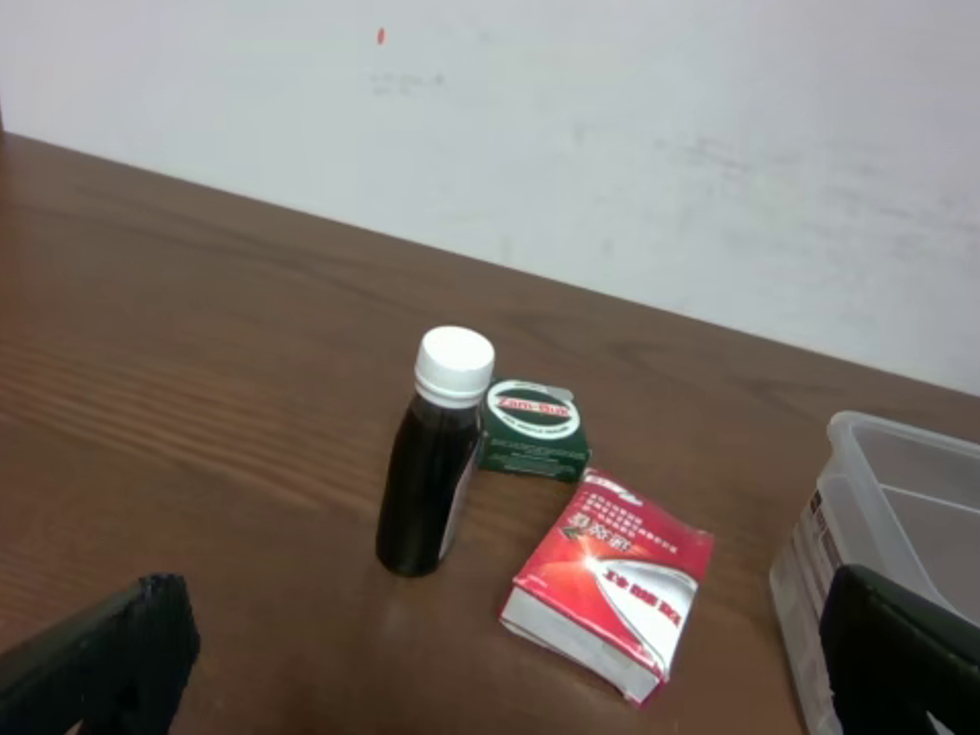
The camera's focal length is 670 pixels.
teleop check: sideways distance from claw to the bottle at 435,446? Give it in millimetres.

Left 23mm.

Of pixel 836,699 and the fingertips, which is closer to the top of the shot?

The fingertips.

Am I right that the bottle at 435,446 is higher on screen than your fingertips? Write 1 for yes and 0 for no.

1.

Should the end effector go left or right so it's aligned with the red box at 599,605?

Right.

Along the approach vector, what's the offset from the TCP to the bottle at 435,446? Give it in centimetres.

Approximately 15.3cm.

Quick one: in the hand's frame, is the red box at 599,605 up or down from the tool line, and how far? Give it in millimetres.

Down 132mm.

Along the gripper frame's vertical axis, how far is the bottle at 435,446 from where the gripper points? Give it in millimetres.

Down 71mm.

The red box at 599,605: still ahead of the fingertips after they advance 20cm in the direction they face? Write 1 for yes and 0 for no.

0

